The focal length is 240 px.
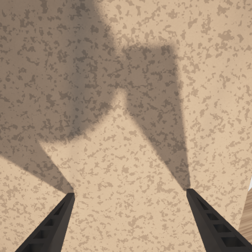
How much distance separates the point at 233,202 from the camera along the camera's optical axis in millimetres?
141

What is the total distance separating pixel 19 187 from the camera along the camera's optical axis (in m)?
0.136

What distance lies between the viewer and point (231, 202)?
0.141m

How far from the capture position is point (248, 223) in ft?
0.678

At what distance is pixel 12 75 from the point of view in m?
0.118

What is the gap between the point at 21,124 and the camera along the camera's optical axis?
0.410ft

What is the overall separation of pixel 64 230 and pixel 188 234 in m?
0.077

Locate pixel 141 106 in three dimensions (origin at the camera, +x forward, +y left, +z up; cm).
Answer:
(12.3, -0.8, 1.0)

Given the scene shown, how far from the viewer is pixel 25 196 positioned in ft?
0.452

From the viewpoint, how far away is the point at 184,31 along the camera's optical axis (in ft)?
0.369

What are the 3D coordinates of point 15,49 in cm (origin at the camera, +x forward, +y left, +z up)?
(11.4, 5.2, 3.6)

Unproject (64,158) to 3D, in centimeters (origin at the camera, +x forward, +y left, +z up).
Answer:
(13.1, 3.3, -1.7)

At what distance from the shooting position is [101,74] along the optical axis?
0.118 metres
